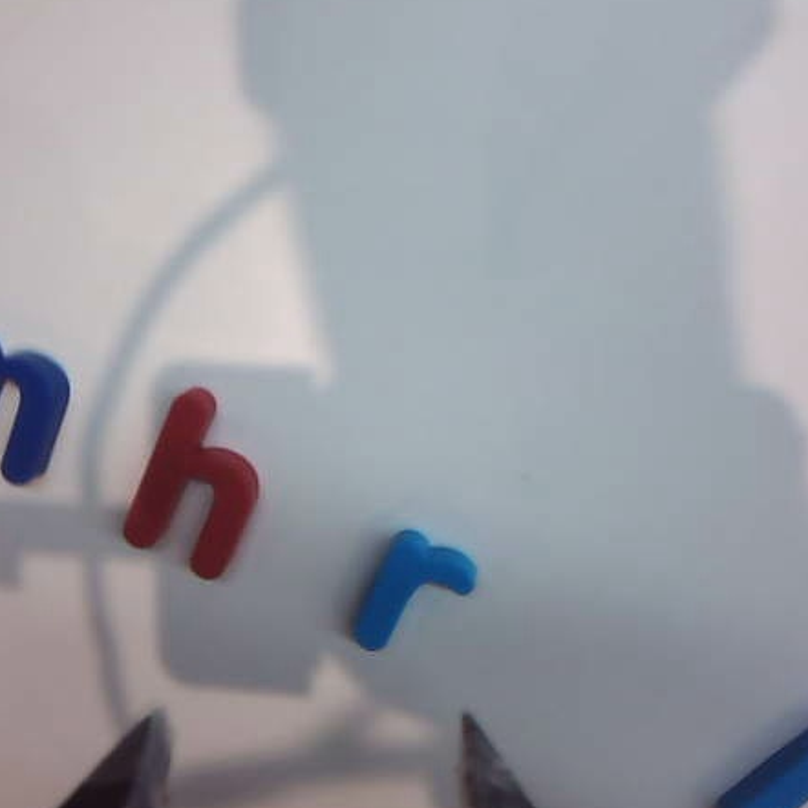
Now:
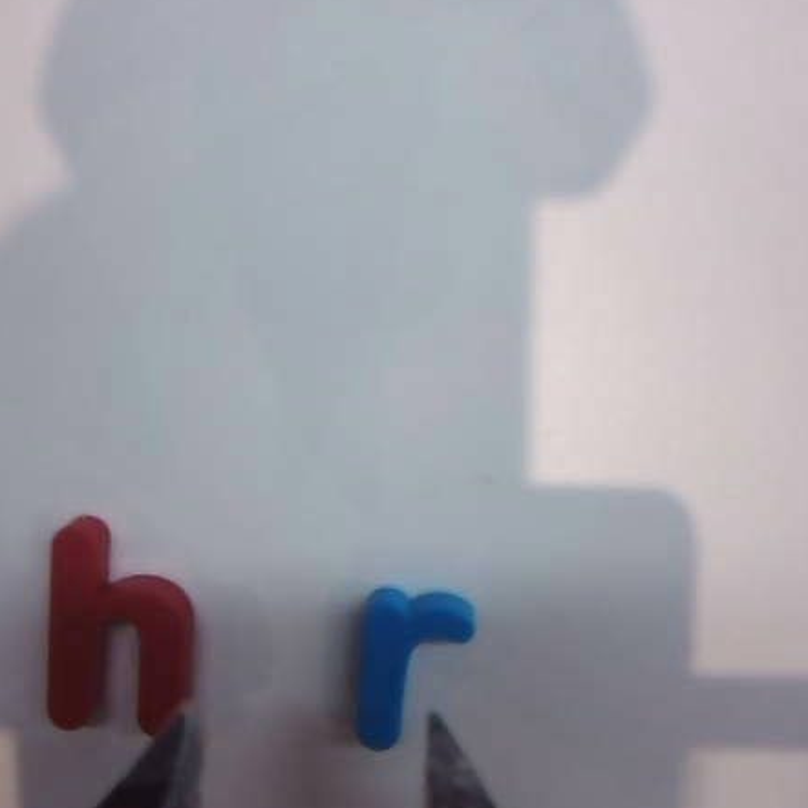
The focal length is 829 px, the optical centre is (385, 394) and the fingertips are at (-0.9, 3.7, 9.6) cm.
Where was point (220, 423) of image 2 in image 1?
[328, 354]
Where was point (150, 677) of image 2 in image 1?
[211, 530]
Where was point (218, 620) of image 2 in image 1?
[276, 506]
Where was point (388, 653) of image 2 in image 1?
[398, 582]
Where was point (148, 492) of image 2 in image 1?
[255, 388]
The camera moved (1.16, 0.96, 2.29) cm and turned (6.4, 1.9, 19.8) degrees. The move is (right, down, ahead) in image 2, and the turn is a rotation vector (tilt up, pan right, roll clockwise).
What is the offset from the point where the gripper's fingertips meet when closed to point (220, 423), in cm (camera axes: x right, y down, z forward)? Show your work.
Same point in image 1: (328, 354)
Lens distortion: small
Corrected for the turn = (328, 354) rotated by (-6.4, -1.9, -19.8) degrees = (306, 471)
Disparity in x = 306 - 220 = 86 px
Pixels from centre = 306 - 385 = -79 px
Depth = (focal length × move right - pixels from centre × move ahead) / disparity = (829 × 1.16 - (-79) × 2.29) / 86 = (961.64 - (-180.91)) / 86 = 1142.55 / 86 = 13.3 cm
Right of the camera = (x - centre x) × depth / focal length = (220 - 385) × 13.3 / 829 = -2.6 cm
Down from the camera = (y - centre y) × depth / focal length = (423 - 394) × 13.3 / 829 = 0.5 cm
From the fingertips = (right, down, depth) - fingertips = (-2.6, 0.5, 13.3) - (-0.9, 3.7, 9.6) = (-1.7, -3.2, 3.7) cm
If I closed now, would that point be between the fingertips? no
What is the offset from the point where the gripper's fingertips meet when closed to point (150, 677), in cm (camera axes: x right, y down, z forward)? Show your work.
Same point in image 1: (211, 530)
Lens distortion: small
Corrected for the turn = (211, 530) rotated by (-6.4, -1.9, -19.8) degrees = (252, 685)
Disparity in x = 252 - 150 = 102 px
Pixels from centre = 252 - 385 = -133 px
Depth = (focal length × move right - pixels from centre × move ahead) / disparity = (829 × 1.16 - (-133) × 2.29) / 102 = (961.64 - (-304.57)) / 102 = 1266.21 / 102 = 12.4 cm
Right of the camera = (x - centre x) × depth / focal length = (150 - 385) × 12.4 / 829 = -3.5 cm
Down from the camera = (y - centre y) × depth / focal length = (677 - 394) × 12.4 / 829 = 4.2 cm
From the fingertips = (right, down, depth) - fingertips = (-3.5, 4.2, 12.4) - (-0.9, 3.7, 9.6) = (-2.6, 0.5, 2.8) cm
If I closed now, would that point be between the fingertips? no
